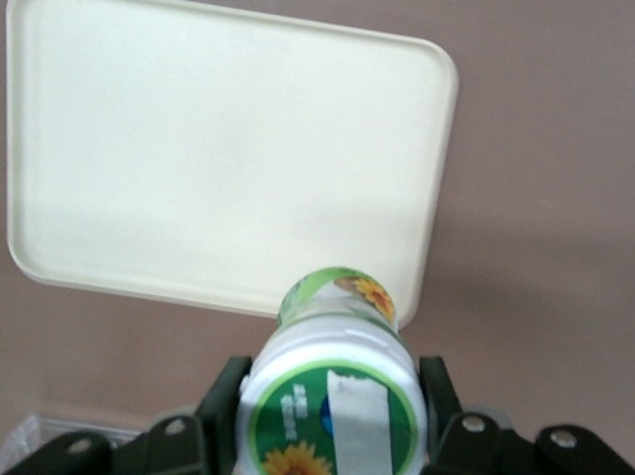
Q1. Looking at the tray at (224, 143), how wide is it? Roughly is fine.
A1. Approximately 11 inches.

Q2. Longest side of the tray at (224, 143) — how long? Roughly is fine.
A2. 15 inches end to end.

Q3. how far is the green gum at (332, 401) from the tray at (224, 143) in real life
Roughly is fine.
A3. Somewhere around 14 inches.

Q4. Which is the more faraway one, the green gum at (332, 401) or the tray at (224, 143)?
A4. Farther: the tray

